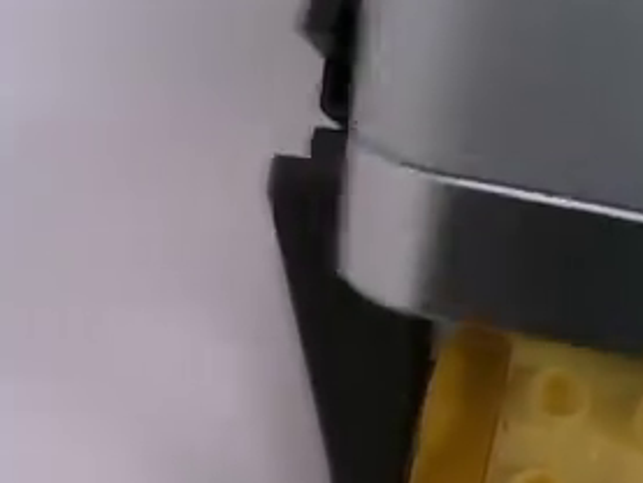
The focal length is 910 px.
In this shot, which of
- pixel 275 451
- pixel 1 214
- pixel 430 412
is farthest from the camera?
pixel 1 214

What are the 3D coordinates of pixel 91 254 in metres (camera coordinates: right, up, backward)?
(-0.047, -0.003, -0.197)

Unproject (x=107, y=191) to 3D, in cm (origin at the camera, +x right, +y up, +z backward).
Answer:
(-4.5, 1.0, -20.5)

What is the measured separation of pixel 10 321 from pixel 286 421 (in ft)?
0.197

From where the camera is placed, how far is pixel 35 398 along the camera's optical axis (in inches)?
7.13

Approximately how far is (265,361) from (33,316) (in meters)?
0.048

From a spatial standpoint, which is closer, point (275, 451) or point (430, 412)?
point (430, 412)

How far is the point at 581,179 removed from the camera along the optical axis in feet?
0.241

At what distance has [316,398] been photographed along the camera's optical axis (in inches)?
4.97

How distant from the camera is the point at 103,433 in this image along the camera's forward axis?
17.6 centimetres

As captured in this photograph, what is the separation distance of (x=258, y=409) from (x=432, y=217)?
106 millimetres

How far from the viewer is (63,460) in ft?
0.571

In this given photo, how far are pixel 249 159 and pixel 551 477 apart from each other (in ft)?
0.357

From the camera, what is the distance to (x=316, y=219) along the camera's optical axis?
11.8cm

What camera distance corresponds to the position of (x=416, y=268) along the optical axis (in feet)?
0.265

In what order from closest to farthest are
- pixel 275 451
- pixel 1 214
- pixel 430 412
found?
1. pixel 430 412
2. pixel 275 451
3. pixel 1 214

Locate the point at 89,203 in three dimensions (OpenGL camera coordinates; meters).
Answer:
(-0.049, 0.008, -0.203)

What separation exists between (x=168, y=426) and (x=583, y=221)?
4.71 inches

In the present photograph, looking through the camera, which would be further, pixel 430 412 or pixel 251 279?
pixel 251 279

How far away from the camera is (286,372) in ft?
0.590

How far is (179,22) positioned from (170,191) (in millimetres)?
48

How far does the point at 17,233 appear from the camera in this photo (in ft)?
0.658
